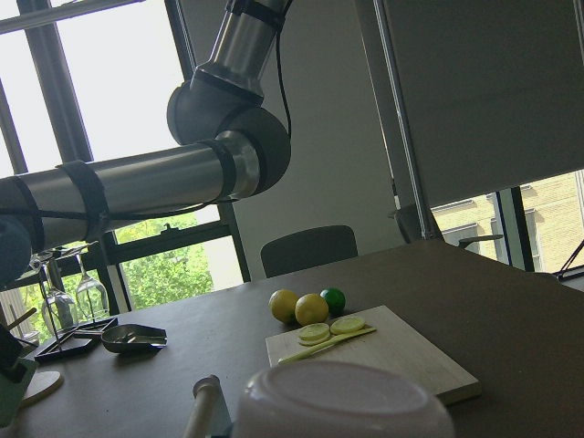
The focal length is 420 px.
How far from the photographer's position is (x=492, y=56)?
2.478 metres

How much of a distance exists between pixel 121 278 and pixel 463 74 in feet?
7.999

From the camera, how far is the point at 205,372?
2.437 feet

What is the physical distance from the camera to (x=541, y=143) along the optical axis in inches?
100.92

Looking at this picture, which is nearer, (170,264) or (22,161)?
(22,161)

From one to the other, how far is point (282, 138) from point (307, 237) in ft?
4.100

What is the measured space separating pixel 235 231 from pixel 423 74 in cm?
145.9

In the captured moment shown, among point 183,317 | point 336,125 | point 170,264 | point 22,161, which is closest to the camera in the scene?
point 183,317

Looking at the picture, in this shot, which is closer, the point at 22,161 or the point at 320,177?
the point at 22,161

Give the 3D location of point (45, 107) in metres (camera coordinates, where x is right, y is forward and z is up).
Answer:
(-1.466, 2.509, 0.678)

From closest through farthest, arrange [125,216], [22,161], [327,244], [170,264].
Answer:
[125,216] → [22,161] → [327,244] → [170,264]

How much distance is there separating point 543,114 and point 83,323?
265.6 centimetres

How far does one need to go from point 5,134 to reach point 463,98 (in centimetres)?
228.4

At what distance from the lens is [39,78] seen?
247.0cm

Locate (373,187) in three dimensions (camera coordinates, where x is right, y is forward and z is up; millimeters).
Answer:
(475, 2486, 199)

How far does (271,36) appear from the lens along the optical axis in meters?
0.638

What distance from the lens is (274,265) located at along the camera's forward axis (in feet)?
6.174

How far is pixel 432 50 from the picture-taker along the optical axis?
246.0cm

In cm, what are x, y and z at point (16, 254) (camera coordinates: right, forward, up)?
(-25.4, 39.0, -3.0)

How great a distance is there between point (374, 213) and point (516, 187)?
933 mm

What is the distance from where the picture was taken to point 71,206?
421mm

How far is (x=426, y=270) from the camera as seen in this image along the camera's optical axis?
1.022 m

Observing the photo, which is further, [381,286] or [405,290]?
[381,286]
